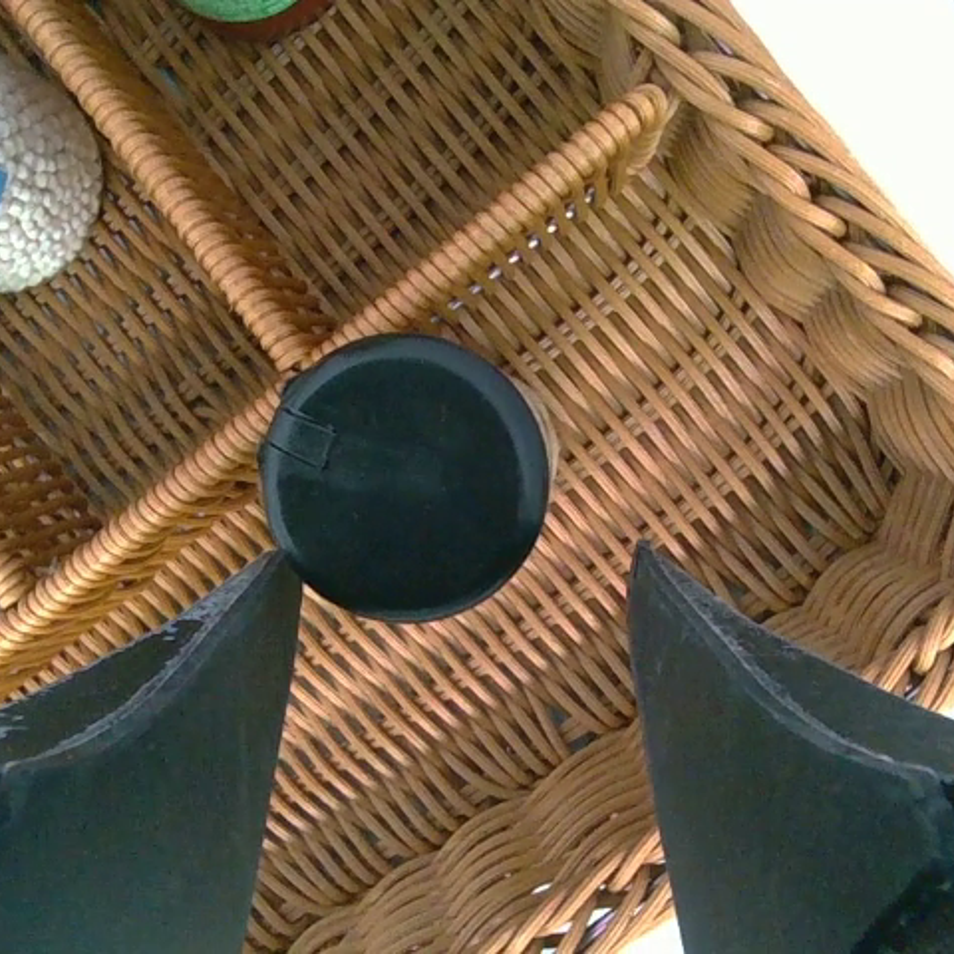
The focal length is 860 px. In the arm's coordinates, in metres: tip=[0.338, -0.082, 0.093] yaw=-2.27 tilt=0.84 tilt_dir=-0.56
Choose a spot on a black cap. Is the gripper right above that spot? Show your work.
Black cap: pixel (402, 458)
Where the gripper would land: (460, 574)
Error right in the image ≈ -0.002 m
Error up in the image ≈ 0.021 m
Image right, in the arm's axes = (cos(yaw), sin(yaw)) = (cos(-2.27), sin(-2.27)) = (-0.644, -0.765)
Image up, in the arm's axes = (-sin(yaw), cos(yaw)) = (0.765, -0.644)
Move = error right × image right + error up × image up = -0.002 × (-0.644, -0.765) + 0.021 × (0.765, -0.644) = (0.017, -0.012) m
Target = tip + move = (0.338, -0.082) + (0.017, -0.012) = (0.355, -0.094) m
Length of the move = √(0.017² + (-0.012)²) = 0.021 m
Lined up (within 0.02 m)? 0.021 ≥ 0.02, so no
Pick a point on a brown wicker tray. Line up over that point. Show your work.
Brown wicker tray: pixel (541, 179)
Where the gripper would land: (460, 574)
Error right in the image ≈ 0.013 m
Error up in the image ≈ 0.072 m
Image right, in the arm's axes = (cos(yaw), sin(yaw)) = (cos(-2.27), sin(-2.27)) = (-0.644, -0.765)
Image up, in the arm's axes = (-sin(yaw), cos(yaw)) = (0.765, -0.644)
Move = error right × image right + error up × image up = 0.013 × (-0.644, -0.765) + 0.072 × (0.765, -0.644) = (0.047, -0.056) m
Target = tip + move = (0.338, -0.082) + (0.047, -0.056) = (0.385, -0.138) m
Length of the move = √(0.047² + (-0.056)²) = 0.073 m
Lined up to begin with (within 0.02 m)? 0.073 ≥ 0.02, so no
